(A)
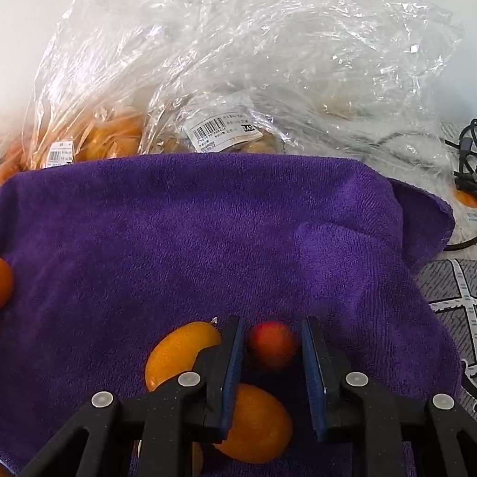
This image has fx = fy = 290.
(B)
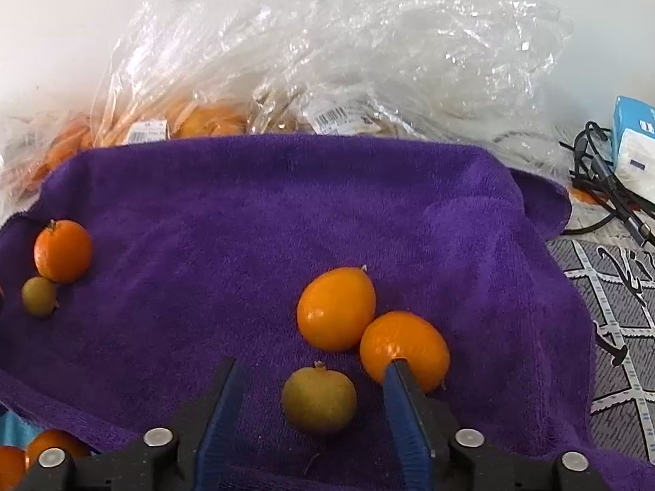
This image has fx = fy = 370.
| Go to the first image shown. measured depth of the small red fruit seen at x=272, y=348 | 113mm. |
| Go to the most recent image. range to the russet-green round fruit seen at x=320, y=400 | 123mm. |
